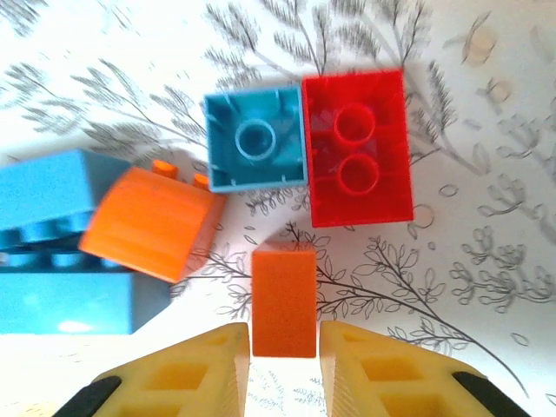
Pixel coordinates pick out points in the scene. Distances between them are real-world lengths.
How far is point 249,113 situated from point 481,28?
94 millimetres

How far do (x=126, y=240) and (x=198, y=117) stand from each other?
5.6 centimetres

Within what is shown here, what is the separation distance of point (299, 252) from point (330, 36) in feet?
0.282

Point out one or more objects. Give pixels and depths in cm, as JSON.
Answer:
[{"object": "red lego", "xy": [356, 148], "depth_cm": 10.8}, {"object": "curved orange lego", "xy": [152, 221], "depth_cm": 10.3}, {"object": "small orange lego", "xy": [284, 300], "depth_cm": 9.6}, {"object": "long blue lego", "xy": [52, 252], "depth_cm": 10.9}, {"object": "light blue square lego", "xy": [254, 140], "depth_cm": 11.2}]

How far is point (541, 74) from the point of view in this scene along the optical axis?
4.92 inches

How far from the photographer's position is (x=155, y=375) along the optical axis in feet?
0.219

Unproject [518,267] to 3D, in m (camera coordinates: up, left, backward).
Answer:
(-0.022, -0.089, -0.126)

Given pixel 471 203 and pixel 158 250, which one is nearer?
pixel 158 250

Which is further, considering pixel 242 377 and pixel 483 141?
pixel 483 141

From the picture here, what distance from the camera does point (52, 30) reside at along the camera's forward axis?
5.30 inches

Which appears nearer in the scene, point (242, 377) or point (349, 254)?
point (242, 377)

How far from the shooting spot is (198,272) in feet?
0.432

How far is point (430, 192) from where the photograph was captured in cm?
12.7

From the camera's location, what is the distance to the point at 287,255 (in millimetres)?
95

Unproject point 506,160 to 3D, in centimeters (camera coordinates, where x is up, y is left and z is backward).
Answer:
(1.8, -8.5, -12.6)

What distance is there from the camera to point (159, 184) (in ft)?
0.357

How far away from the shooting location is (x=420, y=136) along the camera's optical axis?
0.418 feet

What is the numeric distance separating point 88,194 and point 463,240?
0.131 m
